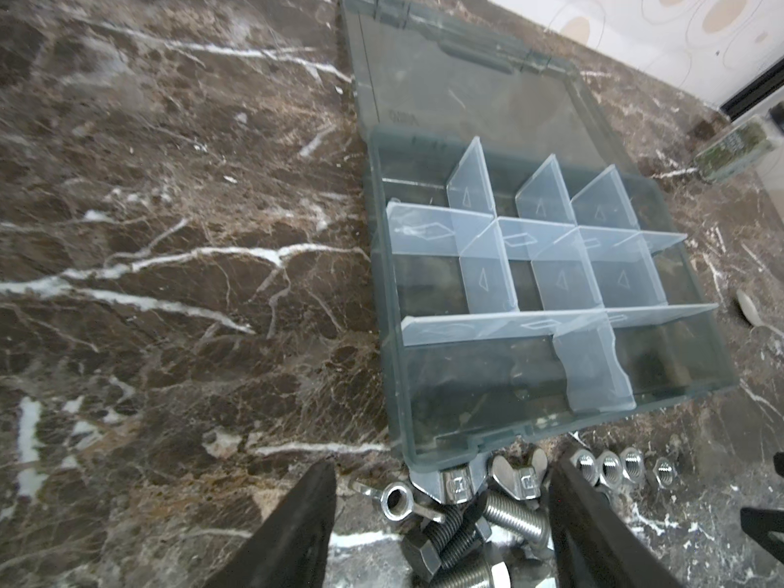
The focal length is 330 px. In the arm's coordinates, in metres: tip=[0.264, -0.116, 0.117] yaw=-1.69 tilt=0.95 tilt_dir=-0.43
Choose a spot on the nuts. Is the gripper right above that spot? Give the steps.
Nuts: at (609, 468)
Where the gripper would land: (359, 469)
Gap right in the picture: about 0.186 m
Gap up in the picture: about -0.004 m
Picture right, in the arm's axes = (cos(yaw), sin(yaw)) = (cos(-1.69), sin(-1.69)) = (-0.119, -0.993)
Picture up, in the arm's axes = (-sin(yaw), cos(yaw)) = (0.993, -0.119)
Move = gap right * picture right + gap up * picture up = 0.186 * (-0.119, -0.993) + (-0.004) * (0.993, -0.119) = (-0.026, -0.184) m
New position = tip + move = (0.264, -0.116) + (-0.026, -0.184) = (0.238, -0.300) m
Distance to move = sqrt((-0.026)^2 + (-0.184)^2) = 0.186 m
Lined up (within 0.02 m)? 0.186 >= 0.02, so no
